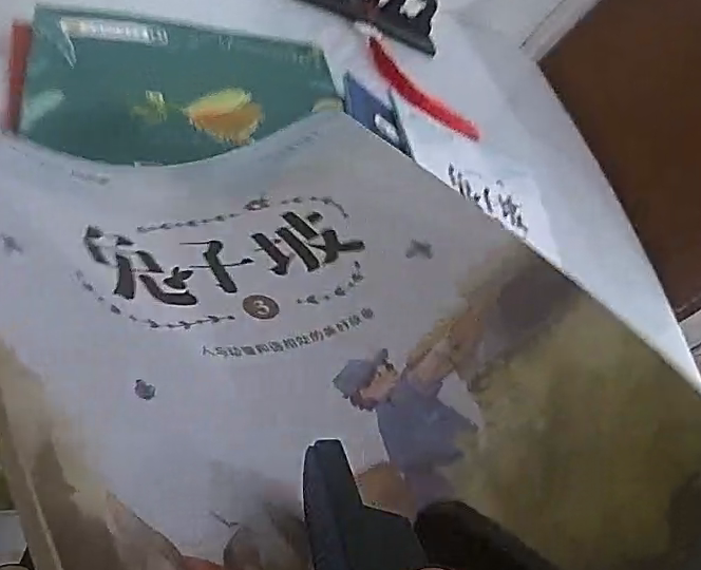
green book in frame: Yes
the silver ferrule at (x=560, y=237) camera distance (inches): Not in view
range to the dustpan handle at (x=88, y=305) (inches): Dustpan handle not found
